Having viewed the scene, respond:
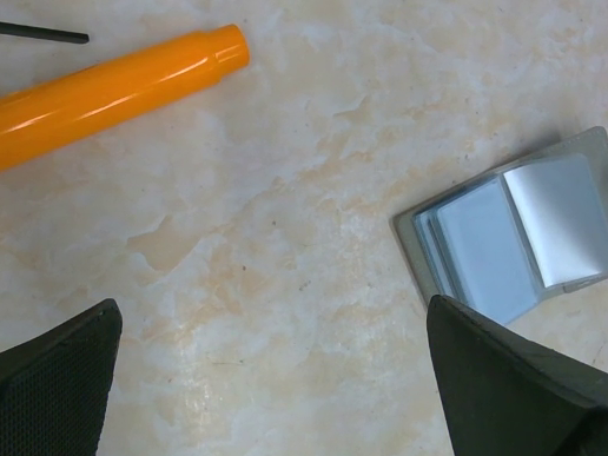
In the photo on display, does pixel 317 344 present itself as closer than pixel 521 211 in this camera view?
Yes

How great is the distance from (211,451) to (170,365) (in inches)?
2.44

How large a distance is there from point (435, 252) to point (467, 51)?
0.140 m

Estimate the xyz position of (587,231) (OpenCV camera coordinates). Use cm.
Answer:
(18.4, 0.3, 33.9)

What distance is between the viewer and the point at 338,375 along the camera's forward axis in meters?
0.335

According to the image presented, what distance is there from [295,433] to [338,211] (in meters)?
0.147

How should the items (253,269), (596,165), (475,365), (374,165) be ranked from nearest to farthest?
(475,365) → (253,269) → (374,165) → (596,165)

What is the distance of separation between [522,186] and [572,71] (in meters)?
0.100

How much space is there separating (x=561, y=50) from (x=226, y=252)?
281 millimetres

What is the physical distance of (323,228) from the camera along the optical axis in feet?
1.079

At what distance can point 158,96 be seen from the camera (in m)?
0.273

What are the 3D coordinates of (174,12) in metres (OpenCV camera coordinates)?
(-0.077, -0.127, 0.299)

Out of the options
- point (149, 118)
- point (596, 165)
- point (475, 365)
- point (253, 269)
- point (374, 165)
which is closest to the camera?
point (475, 365)

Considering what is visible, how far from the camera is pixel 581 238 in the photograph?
1.129ft

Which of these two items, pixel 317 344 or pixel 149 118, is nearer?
pixel 149 118

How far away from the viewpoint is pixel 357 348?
1.109 ft

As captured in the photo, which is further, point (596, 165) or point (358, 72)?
point (596, 165)

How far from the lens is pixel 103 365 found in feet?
0.417

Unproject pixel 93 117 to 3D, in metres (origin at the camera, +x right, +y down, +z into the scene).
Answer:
(-0.110, -0.058, 0.261)

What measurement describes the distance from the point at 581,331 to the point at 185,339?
0.293 metres

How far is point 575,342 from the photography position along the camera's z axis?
1.276ft

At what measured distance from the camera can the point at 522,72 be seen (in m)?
0.369

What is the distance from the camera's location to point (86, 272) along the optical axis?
0.288m
